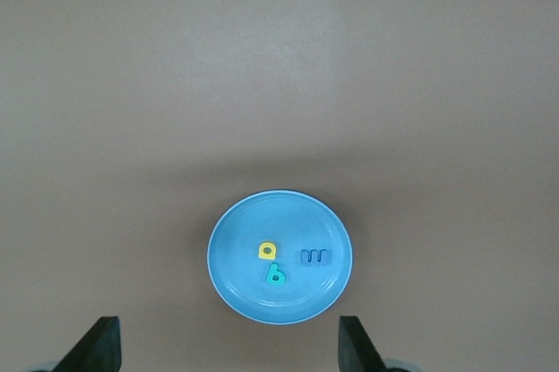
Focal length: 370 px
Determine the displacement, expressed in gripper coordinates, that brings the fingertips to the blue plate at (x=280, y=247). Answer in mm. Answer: 47 mm to the right / 58 mm down / 355 mm forward.
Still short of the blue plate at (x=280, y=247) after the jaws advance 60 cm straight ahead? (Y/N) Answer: N.
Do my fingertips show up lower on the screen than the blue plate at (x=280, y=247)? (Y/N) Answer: Y.
